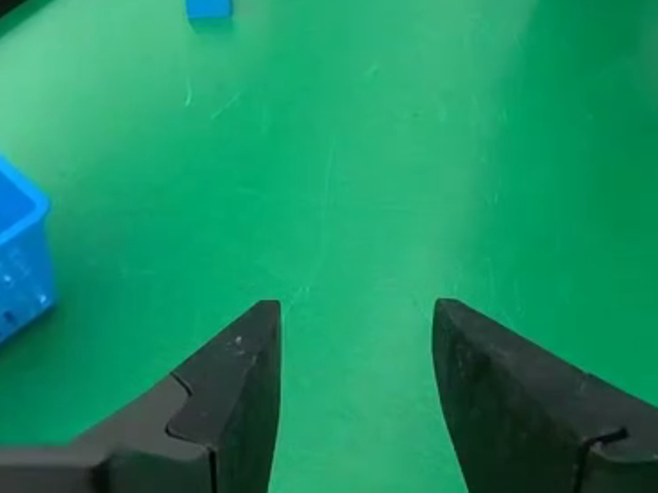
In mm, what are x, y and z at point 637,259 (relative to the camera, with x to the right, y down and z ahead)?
(129, 6, 249)

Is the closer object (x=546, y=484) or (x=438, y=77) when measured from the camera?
(x=546, y=484)

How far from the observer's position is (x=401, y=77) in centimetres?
33.4

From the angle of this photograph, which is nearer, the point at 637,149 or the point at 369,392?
the point at 369,392

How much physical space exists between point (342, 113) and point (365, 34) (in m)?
0.079

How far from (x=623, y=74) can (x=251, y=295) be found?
247mm

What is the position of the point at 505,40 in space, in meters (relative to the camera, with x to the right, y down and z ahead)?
(0.107, -0.126, 0.354)

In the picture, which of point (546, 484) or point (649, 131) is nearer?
point (546, 484)

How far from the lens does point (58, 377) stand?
21.8 centimetres

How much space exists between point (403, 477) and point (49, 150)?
0.794ft

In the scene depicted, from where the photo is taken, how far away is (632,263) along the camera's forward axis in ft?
0.812

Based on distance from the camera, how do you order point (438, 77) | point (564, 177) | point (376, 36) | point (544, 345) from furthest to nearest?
point (376, 36) > point (438, 77) > point (564, 177) > point (544, 345)

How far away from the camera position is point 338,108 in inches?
12.49

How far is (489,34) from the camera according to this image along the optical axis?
0.359m

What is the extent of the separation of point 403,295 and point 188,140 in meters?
0.145

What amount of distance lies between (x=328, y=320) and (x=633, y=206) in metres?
0.151

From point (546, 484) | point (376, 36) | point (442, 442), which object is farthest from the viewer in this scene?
point (376, 36)

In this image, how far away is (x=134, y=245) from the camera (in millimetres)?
259

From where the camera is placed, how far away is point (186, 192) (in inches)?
11.03

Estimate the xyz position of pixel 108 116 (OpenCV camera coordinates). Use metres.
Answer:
(-0.125, -0.073, 0.318)

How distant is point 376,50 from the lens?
351 millimetres

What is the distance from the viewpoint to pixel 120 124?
0.315m

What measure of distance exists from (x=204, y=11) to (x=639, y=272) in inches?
11.88
